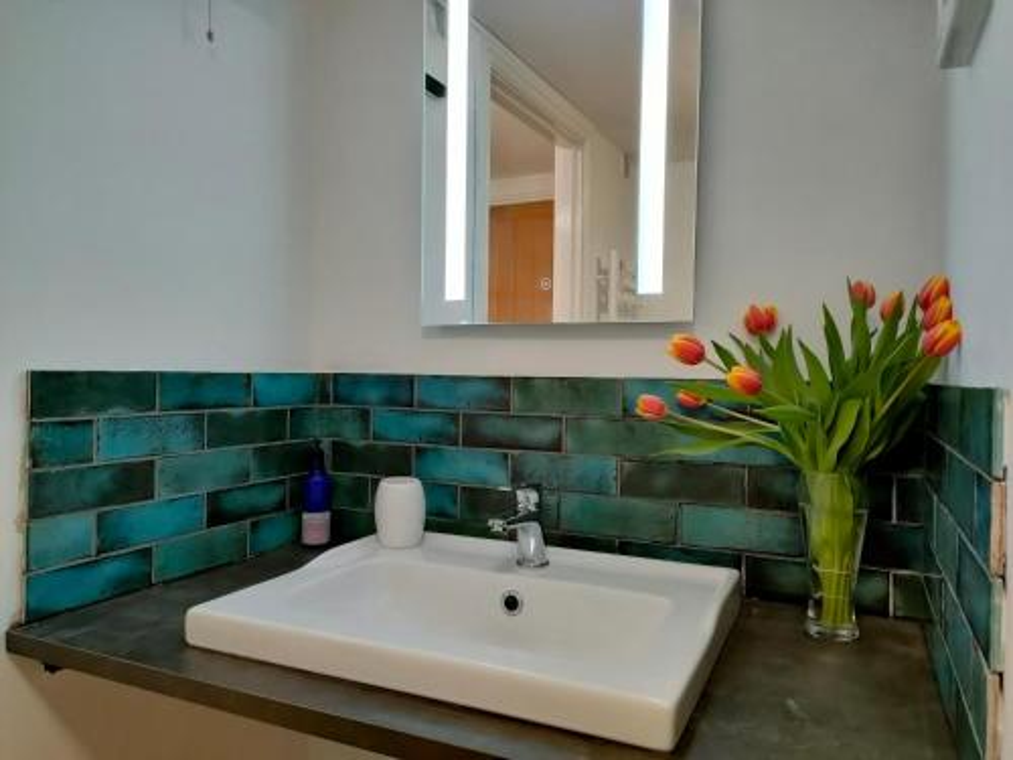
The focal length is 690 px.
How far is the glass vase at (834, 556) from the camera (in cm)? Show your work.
Edges: (836, 473), (830, 639)
Physical span ~ 23.5 cm
Apparent span = sqrt((836 - 830)**2 + (639 - 473)**2) = 166 px
Distance from the camera = focal length * physical span / apparent span = 690 * 23.5 / 166 = 97.7 cm
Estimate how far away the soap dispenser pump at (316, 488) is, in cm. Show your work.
Edges: (319, 443), (315, 546)
Physical span ~ 21.4 cm
Apparent span = sqrt((319 - 315)**2 + (546 - 443)**2) = 103 px
Distance from the camera = focal length * physical span / apparent span = 690 * 21.4 / 103 = 143.4 cm
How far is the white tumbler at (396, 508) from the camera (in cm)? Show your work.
Edges: (399, 476), (399, 548)
Physical span ~ 13.5 cm
Apparent span = 548 - 476 = 72 px
Distance from the camera = focal length * physical span / apparent span = 690 * 13.5 / 72 = 129.4 cm
